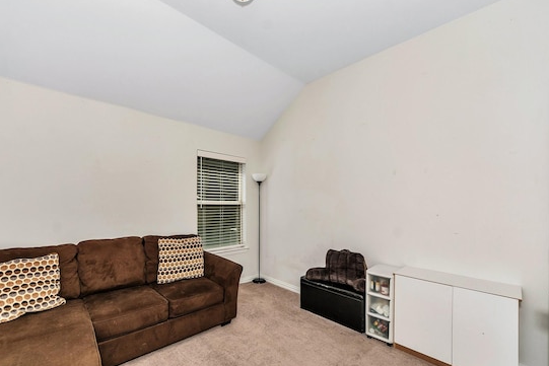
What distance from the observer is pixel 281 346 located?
2.18 metres

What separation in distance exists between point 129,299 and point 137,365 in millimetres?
520

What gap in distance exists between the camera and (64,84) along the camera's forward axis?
7.74ft

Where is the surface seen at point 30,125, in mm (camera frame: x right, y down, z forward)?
(-2335, -550, 2234)

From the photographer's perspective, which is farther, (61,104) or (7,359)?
(61,104)

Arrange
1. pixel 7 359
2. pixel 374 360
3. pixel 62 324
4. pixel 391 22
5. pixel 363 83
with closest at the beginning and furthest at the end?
pixel 7 359 → pixel 62 324 → pixel 374 360 → pixel 391 22 → pixel 363 83

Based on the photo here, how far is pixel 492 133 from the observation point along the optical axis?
2.20 m

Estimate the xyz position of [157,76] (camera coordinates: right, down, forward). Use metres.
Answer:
(-1.29, -1.16, 2.68)

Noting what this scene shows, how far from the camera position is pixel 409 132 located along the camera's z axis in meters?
2.64

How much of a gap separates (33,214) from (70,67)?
4.73ft

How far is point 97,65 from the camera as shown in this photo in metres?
2.33

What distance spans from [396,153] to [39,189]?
142 inches

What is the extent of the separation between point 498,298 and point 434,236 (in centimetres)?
67

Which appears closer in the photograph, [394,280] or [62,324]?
[62,324]

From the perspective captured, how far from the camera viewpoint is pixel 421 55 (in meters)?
2.60

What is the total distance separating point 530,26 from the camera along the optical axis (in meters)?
2.09

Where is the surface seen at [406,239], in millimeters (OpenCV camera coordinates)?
(1331, 589, 2599)

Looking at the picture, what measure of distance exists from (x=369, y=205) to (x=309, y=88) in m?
1.84

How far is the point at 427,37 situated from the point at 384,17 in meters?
0.53

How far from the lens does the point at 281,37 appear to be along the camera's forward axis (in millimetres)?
2599

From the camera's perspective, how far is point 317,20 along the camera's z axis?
2362 mm

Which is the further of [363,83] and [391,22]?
[363,83]

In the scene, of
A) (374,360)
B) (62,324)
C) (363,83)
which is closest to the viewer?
(62,324)
